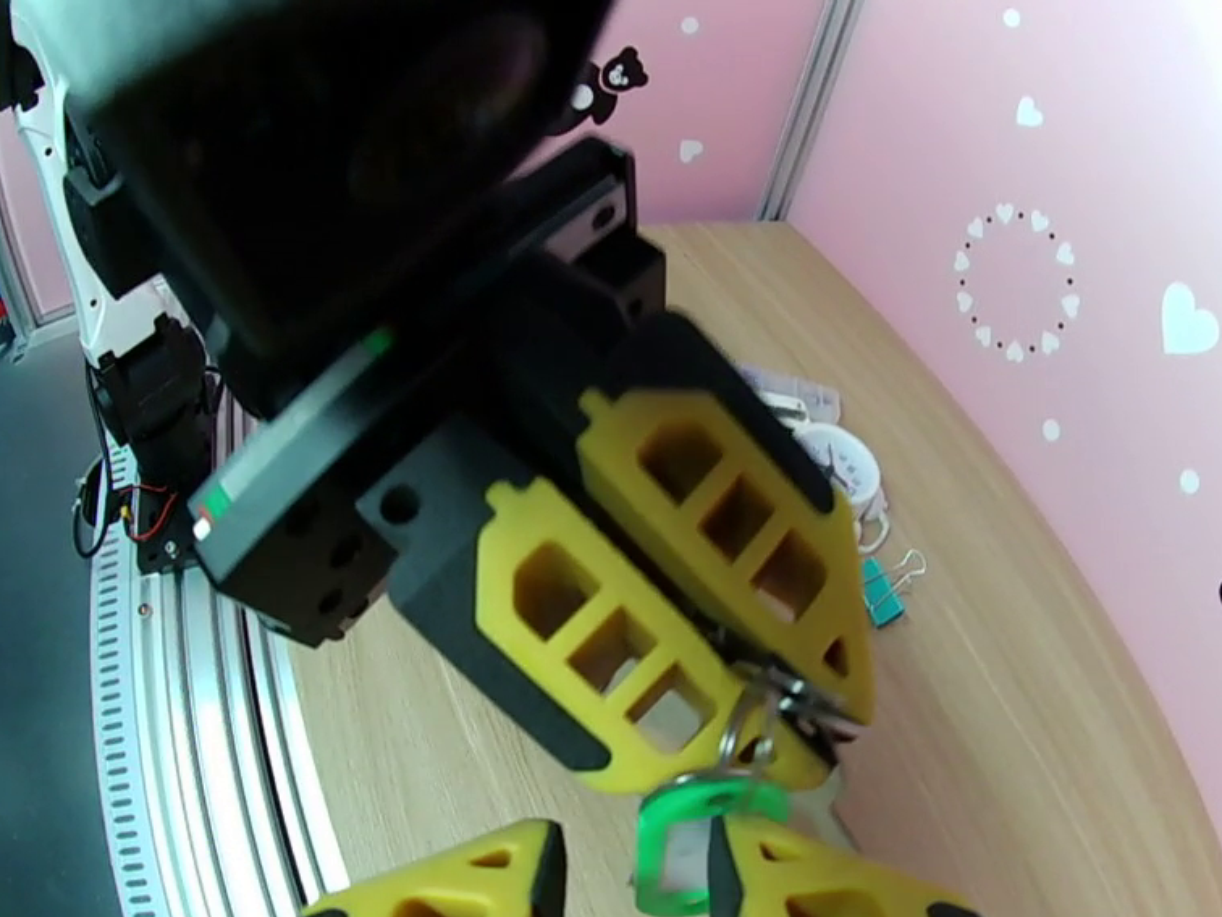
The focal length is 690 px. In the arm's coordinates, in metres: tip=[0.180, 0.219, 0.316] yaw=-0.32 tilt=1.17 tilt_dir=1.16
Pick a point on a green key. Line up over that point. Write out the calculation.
Green key: pixel (676, 814)
Spot straight below the gripper: (646, 846)
Offset right in the image ≈ 0.003 m
Offset up in the image ≈ 0.003 m
Image right, in the arm's axes = (cos(yaw), sin(yaw)) = (cos(-0.32), sin(-0.32)) = (0.949, -0.315)
Image up, in the arm's axes = (-sin(yaw), cos(yaw)) = (0.315, 0.949)
Move = offset right · image right + offset up · image up = 0.003 · (0.949, -0.315) + 0.003 · (0.315, 0.949) = (0.004, 0.002) m
New position = tip + move = (0.180, 0.219) + (0.004, 0.002) = (0.184, 0.221) m
Distance to move = √(0.004² + 0.002²) = 0.004 m
Lined up already (within 0.02 m)? 0.004 < 0.02, so yes
